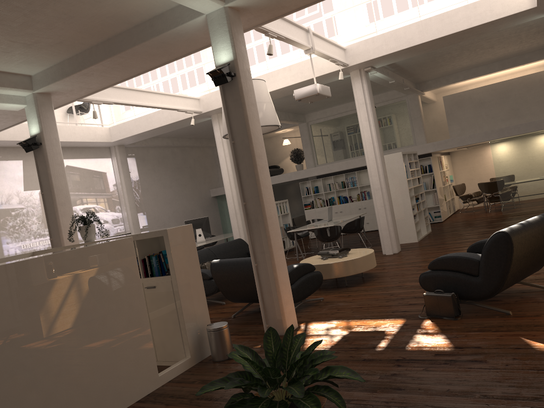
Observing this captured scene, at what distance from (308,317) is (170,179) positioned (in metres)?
13.4

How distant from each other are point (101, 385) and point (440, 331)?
162 inches

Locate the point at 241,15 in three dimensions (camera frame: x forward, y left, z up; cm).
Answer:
(745, 48, 299)

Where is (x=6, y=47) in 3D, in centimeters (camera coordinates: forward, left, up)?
(782, 440, 260)

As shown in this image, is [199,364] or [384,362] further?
[199,364]

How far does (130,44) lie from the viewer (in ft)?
26.2

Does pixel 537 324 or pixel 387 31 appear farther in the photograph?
pixel 387 31

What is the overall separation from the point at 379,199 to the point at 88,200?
9.90 meters

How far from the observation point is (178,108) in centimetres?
1336

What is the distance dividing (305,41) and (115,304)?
6.81m

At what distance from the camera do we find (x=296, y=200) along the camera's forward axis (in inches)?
1002

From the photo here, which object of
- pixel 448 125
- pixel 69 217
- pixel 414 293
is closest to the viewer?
pixel 414 293

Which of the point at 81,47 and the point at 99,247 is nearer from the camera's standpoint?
the point at 99,247

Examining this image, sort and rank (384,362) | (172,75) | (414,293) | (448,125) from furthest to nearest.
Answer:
(448,125)
(172,75)
(414,293)
(384,362)

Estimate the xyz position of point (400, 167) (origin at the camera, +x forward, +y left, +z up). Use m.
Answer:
(13.93, -3.81, 1.08)

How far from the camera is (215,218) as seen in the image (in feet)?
73.0

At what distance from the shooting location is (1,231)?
533 inches

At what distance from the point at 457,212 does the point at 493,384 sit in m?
16.8

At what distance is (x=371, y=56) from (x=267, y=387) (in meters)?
9.40

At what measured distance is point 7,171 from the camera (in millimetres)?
13949

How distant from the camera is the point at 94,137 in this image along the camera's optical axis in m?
15.7

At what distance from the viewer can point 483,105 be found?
17426 mm

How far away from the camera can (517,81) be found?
1682 centimetres
